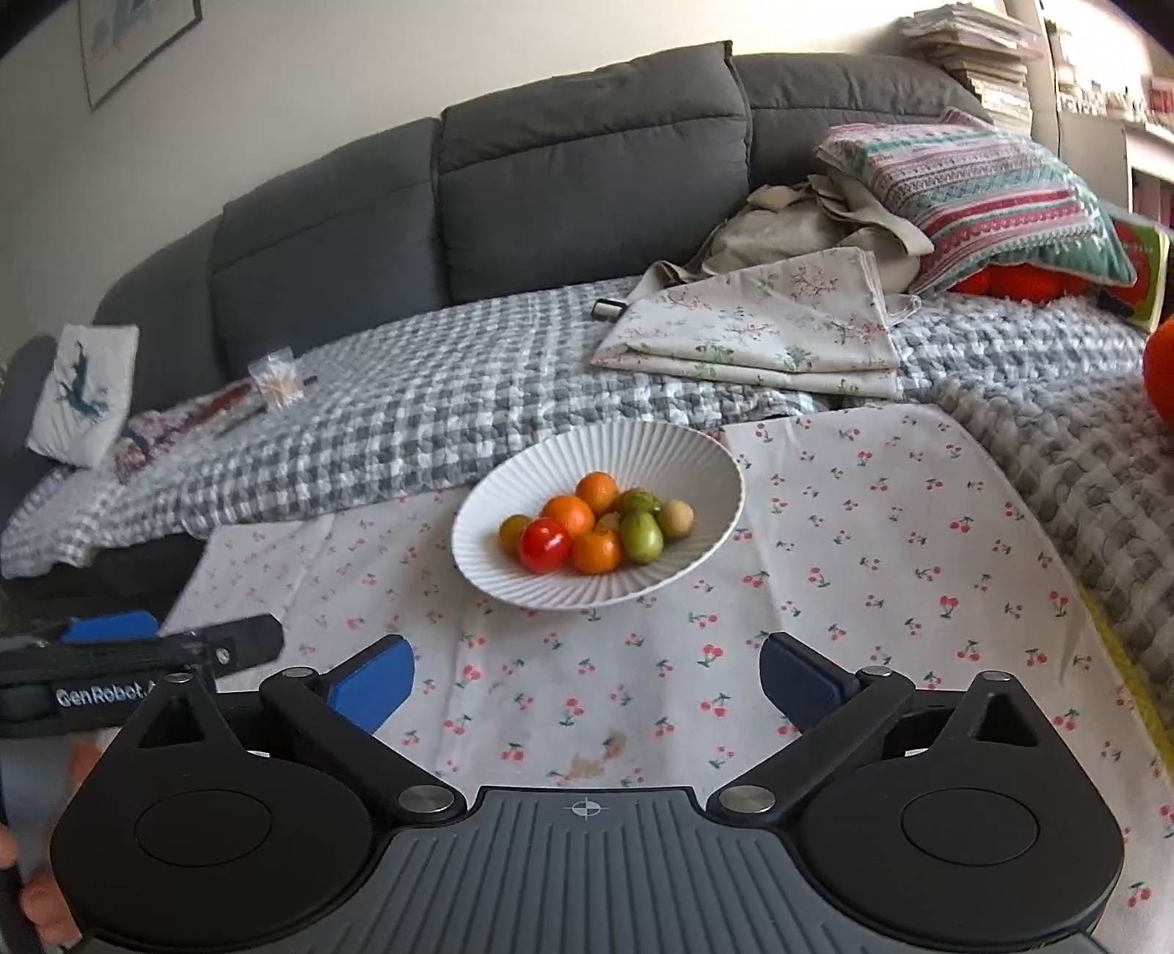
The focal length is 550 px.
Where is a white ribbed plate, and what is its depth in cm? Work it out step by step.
Pixel: (687, 465)
Edge pixels: (459, 568), (735, 463)
Apparent size = sqrt((735 - 459)^2 + (568 - 463)^2) = 295 px
True size: about 21.3 cm
Depth = focal length * true size / apparent size = 550 * 21.3 / 295 = 39.7 cm
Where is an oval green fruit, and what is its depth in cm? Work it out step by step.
Pixel: (642, 538)
Edge pixels: (635, 512), (648, 562)
Apparent size = sqrt((648 - 635)^2 + (562 - 512)^2) = 52 px
True size: about 3.4 cm
Depth = focal length * true size / apparent size = 550 * 3.4 / 52 = 36.0 cm
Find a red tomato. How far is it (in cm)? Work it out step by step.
Pixel: (544, 544)
Edge pixels: (524, 565), (562, 527)
Apparent size = sqrt((562 - 524)^2 + (565 - 527)^2) = 54 px
True size: about 3.7 cm
Depth = focal length * true size / apparent size = 550 * 3.7 / 54 = 37.7 cm
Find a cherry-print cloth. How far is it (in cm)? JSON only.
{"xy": [882, 541], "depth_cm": 34.2}
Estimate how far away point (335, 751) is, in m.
0.06
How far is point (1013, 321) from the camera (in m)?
0.47
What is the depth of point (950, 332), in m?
0.47
